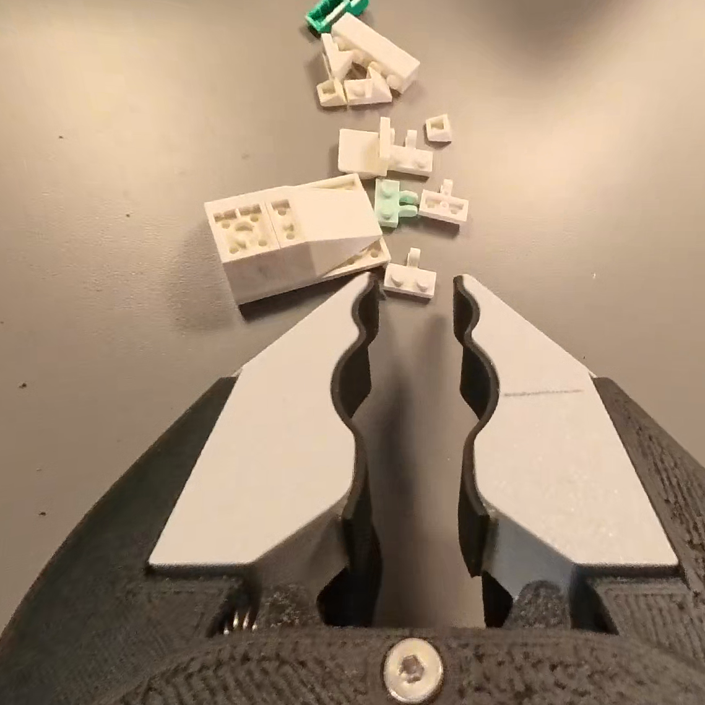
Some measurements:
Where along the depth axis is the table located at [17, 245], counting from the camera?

15.2 centimetres

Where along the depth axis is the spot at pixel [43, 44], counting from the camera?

17.0 centimetres

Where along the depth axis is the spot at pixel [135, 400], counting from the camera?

14.4 centimetres

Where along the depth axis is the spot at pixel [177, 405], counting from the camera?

14.4 centimetres

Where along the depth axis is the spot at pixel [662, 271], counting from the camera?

16.6 centimetres

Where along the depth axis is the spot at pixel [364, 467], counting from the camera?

7.9 centimetres

